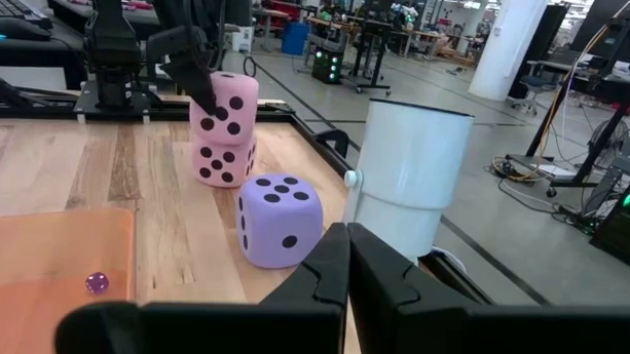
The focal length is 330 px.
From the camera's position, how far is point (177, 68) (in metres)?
0.364

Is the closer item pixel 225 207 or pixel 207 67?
pixel 207 67

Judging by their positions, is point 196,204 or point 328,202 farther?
point 328,202

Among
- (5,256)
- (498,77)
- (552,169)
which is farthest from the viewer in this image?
(498,77)

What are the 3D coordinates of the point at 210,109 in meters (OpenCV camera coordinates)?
(-0.131, -0.085, 0.417)

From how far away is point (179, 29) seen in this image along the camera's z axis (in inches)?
13.24

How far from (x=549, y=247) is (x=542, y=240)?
7.8 centimetres

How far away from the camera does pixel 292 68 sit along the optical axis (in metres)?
5.251

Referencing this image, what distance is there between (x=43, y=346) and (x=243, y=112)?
1.013 ft

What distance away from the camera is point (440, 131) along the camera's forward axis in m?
0.303

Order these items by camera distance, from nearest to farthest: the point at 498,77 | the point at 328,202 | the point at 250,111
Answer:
the point at 250,111 → the point at 328,202 → the point at 498,77

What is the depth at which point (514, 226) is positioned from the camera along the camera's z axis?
2226mm

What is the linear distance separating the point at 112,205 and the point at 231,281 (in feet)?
0.651

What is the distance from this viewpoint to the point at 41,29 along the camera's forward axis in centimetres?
83.2

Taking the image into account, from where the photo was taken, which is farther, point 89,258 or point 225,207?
point 225,207

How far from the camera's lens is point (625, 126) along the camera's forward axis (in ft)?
8.925

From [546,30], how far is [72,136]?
5.819m

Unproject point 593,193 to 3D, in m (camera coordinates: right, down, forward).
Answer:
(2.021, 0.119, 2.397)

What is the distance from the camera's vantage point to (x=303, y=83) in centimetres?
468.5

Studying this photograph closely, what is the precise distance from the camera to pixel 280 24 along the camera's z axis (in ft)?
17.536

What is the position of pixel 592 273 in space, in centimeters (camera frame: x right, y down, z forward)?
(159.3, 55.5, 189.6)

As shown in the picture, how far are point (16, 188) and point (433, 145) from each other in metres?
0.498

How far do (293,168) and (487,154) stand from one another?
335.3 centimetres
